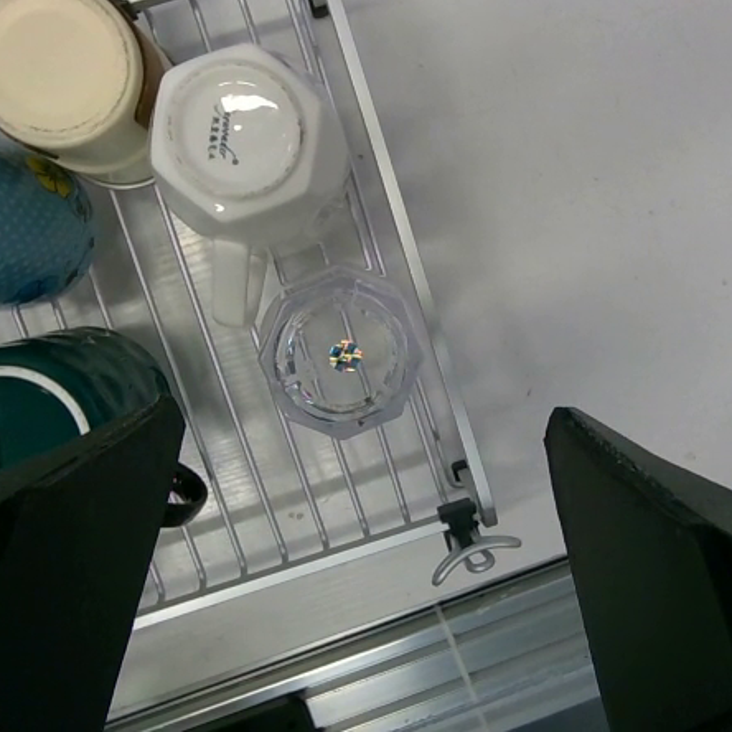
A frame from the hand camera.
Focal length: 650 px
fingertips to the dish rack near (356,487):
268 millimetres
